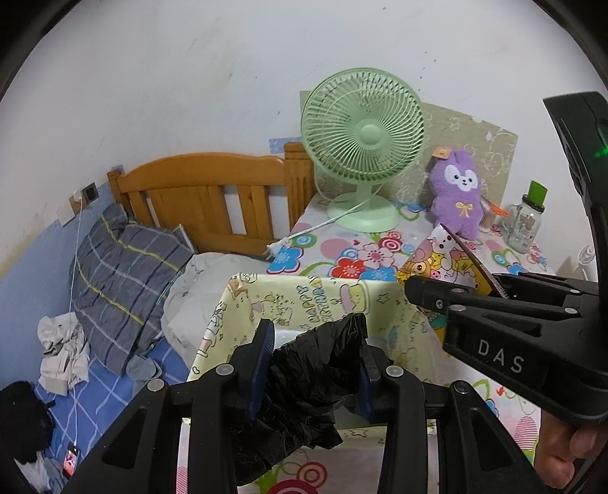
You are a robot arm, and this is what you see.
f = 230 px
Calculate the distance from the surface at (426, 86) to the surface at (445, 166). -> Just about 20.5 cm.
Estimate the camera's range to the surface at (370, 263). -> 40.0 cm.
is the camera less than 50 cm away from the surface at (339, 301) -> Yes
